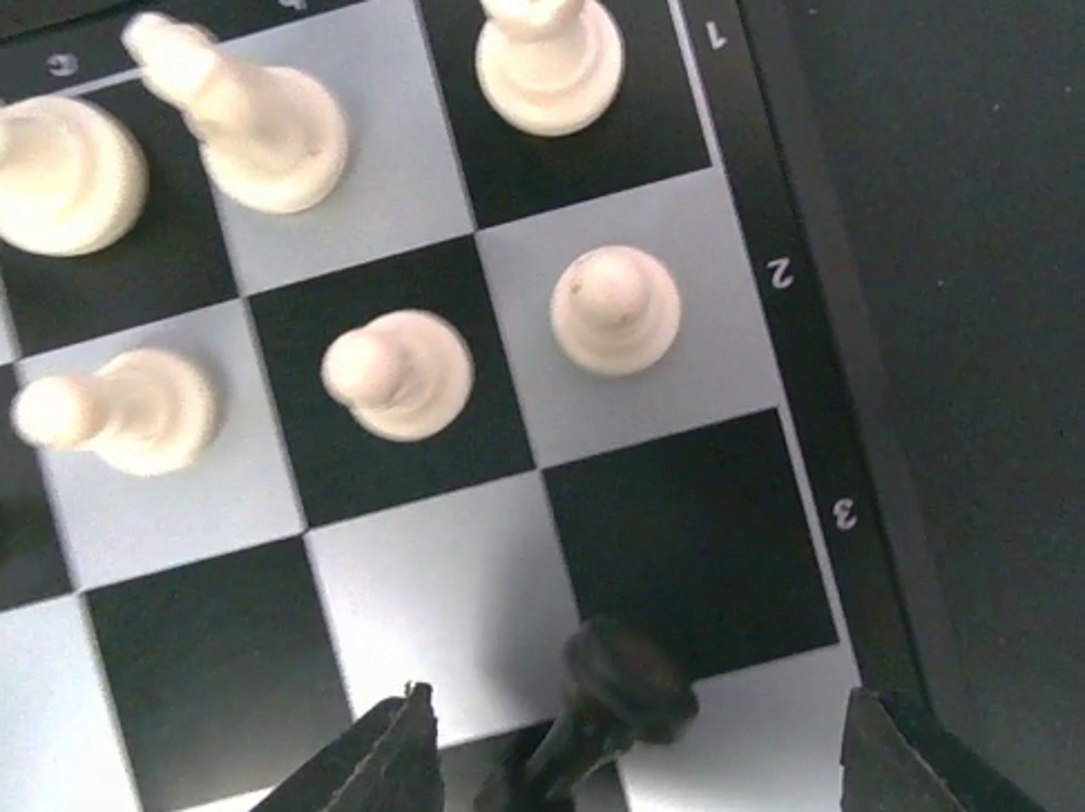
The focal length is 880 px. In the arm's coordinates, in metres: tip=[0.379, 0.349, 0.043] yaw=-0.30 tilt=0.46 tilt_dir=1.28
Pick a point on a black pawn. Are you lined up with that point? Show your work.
Black pawn: at (628, 694)
Spot straight below the gripper: (641, 724)
Gap right in the image ≈ -0.002 m
Gap up in the image ≈ 0.004 m
Image right, in the arm's axes = (cos(yaw), sin(yaw)) = (cos(-0.30), sin(-0.30)) = (0.955, -0.296)
Image up, in the arm's axes = (-sin(yaw), cos(yaw)) = (0.296, 0.955)
Move = gap right * image right + gap up * image up = -0.002 * (0.955, -0.296) + 0.004 * (0.296, 0.955) = (-0.001, 0.004) m
Goal = tip + move = (0.379, 0.349) + (-0.001, 0.004) = (0.378, 0.353) m
Length of the move = sqrt((-0.001)^2 + 0.004^2) = 0.004 m
Lined up (within 0.02 m)? 0.004 < 0.02, so yes
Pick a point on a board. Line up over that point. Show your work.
Board: at (157, 643)
Spot straight below the gripper: (641, 724)
Gap right in the image ≈ -0.063 m
Gap up in the image ≈ 0.005 m
Image right, in the arm's axes = (cos(yaw), sin(yaw)) = (cos(-0.30), sin(-0.30)) = (0.955, -0.296)
Image up, in the arm's axes = (-sin(yaw), cos(yaw)) = (0.296, 0.955)
Move = gap right * image right + gap up * image up = -0.063 * (0.955, -0.296) + 0.005 * (0.296, 0.955) = (-0.059, 0.023) m
Goal = tip + move = (0.379, 0.349) + (-0.059, 0.023) = (0.320, 0.372) m
Length of the move = sqrt((-0.059)^2 + 0.023^2) = 0.063 m
Already lined up (within 0.02 m)? 0.063 >= 0.02, so no
